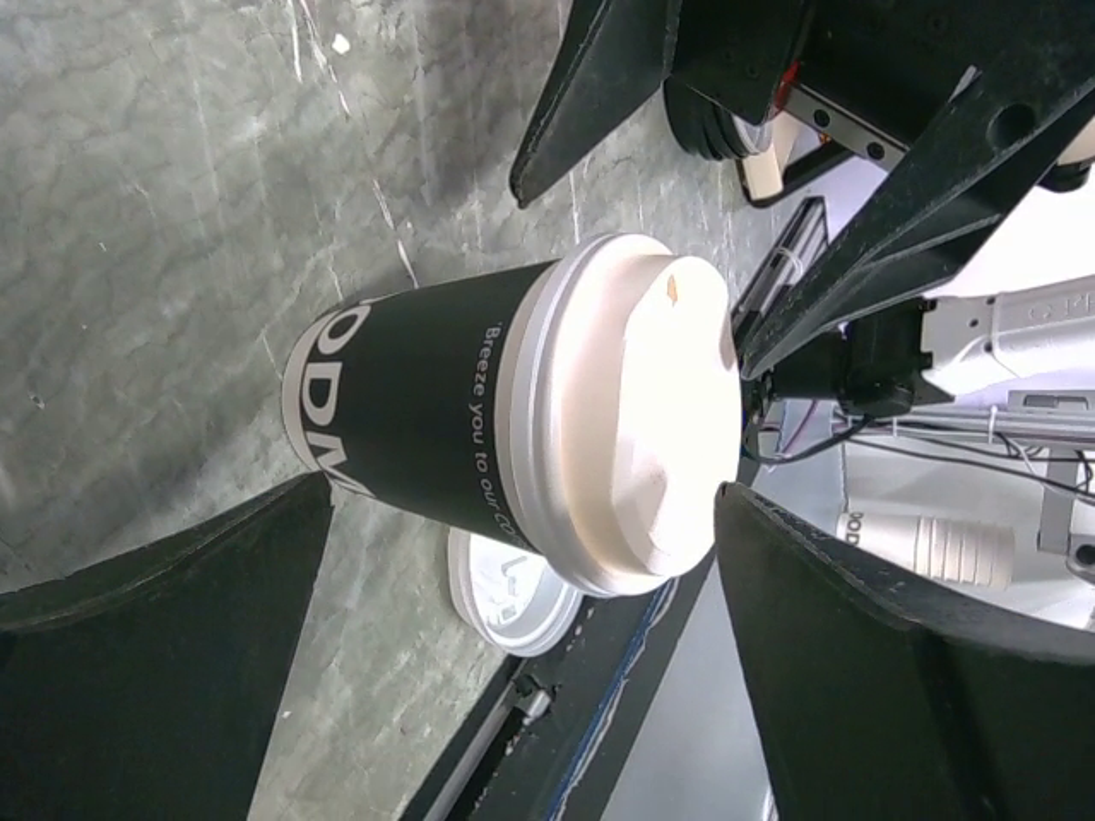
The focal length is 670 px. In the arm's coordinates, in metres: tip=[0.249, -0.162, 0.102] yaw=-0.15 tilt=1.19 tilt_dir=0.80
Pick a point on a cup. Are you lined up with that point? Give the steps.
Cup: at (544, 409)
Going straight down, the gripper lands at: (518, 494)
Offset right in the image ≈ -0.009 m, after correcting for the viewing angle (in raw pixels, the point is right of the landing spot)
Offset up in the image ≈ 0.020 m
Image right, in the arm's axes = (cos(yaw), sin(yaw)) = (cos(-0.15), sin(-0.15)) = (0.989, -0.149)
Image up, in the arm's axes = (-sin(yaw), cos(yaw)) = (0.149, 0.989)
Move = offset right × image right + offset up × image up = -0.009 × (0.989, -0.149) + 0.020 × (0.149, 0.989) = (-0.006, 0.021) m
Goal = tip + move = (0.249, -0.162) + (-0.006, 0.021) = (0.243, -0.141) m
Distance to move = √((-0.006)² + 0.021²) = 0.022 m
Lined up (within 0.02 m)? 0.022 ≥ 0.02, so no
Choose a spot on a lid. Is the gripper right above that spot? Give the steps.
Lid: at (510, 597)
Going straight down, the gripper lands at: (518, 494)
Offset right in the image ≈ 0.111 m
Offset up in the image ≈ -0.065 m
Image right, in the arm's axes = (cos(yaw), sin(yaw)) = (cos(-0.15), sin(-0.15)) = (0.989, -0.149)
Image up, in the arm's axes = (-sin(yaw), cos(yaw)) = (0.149, 0.989)
Move = offset right × image right + offset up × image up = 0.111 × (0.989, -0.149) + (-0.065) × (0.149, 0.989) = (0.100, -0.081) m
Goal = tip + move = (0.249, -0.162) + (0.100, -0.081) = (0.349, -0.243) m
Distance to move = √(0.100² + (-0.081)²) = 0.129 m
Lined up (within 0.02 m)? 0.129 ≥ 0.02, so no
